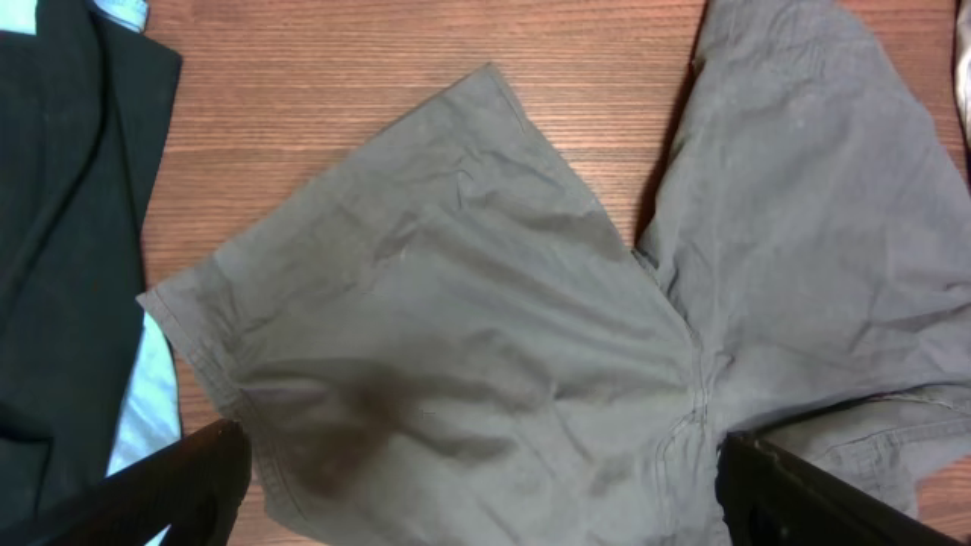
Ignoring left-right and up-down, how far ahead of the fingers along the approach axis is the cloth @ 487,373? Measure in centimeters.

20.6 cm forward.

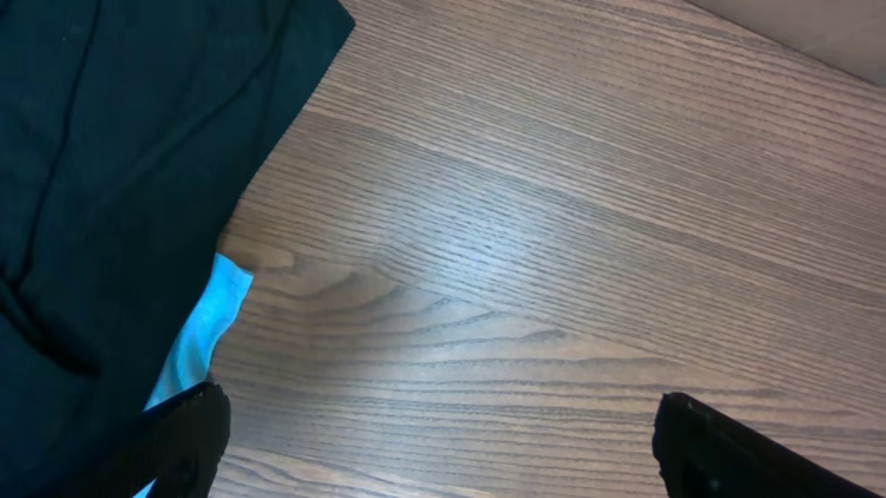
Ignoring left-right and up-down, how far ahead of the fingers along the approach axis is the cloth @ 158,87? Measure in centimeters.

18.9 cm forward.

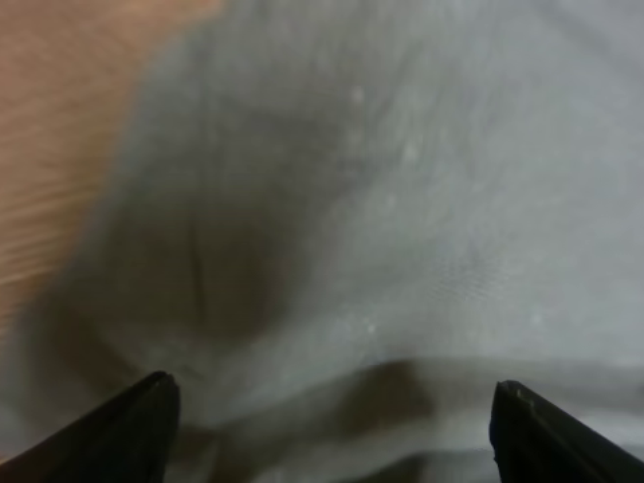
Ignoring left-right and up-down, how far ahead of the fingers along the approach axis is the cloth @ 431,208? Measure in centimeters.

5.8 cm forward.

